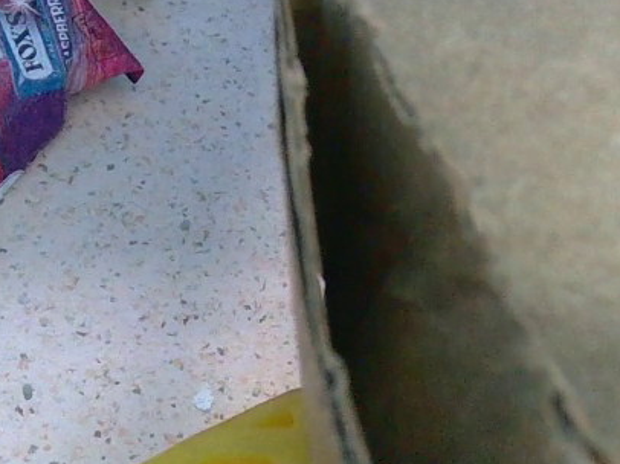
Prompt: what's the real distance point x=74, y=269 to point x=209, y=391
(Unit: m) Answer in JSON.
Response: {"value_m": 0.072}

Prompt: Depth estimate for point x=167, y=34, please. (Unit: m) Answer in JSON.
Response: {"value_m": 0.272}

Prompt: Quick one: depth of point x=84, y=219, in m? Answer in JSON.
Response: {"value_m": 0.241}

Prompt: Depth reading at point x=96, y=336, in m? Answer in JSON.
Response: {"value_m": 0.232}

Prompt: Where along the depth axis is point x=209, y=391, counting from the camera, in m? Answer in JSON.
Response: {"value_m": 0.240}

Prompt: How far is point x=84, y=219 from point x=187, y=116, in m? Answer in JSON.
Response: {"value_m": 0.063}

